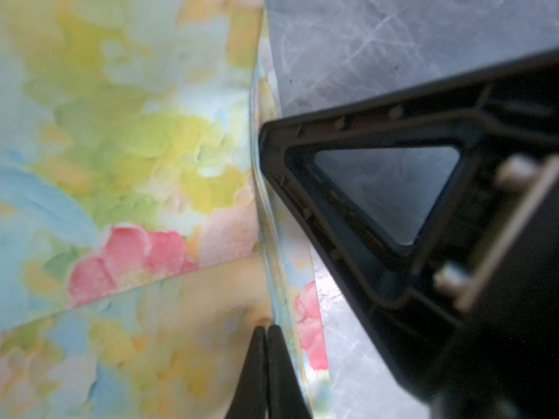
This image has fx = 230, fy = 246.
the spot at pixel <224, 29> distance from lens:
9.1 cm
3D dist the spot at pixel <273, 59> to the spot at pixel <99, 375>:
14.7 cm
estimated depth of the spot at pixel <117, 142>:
8.5 cm
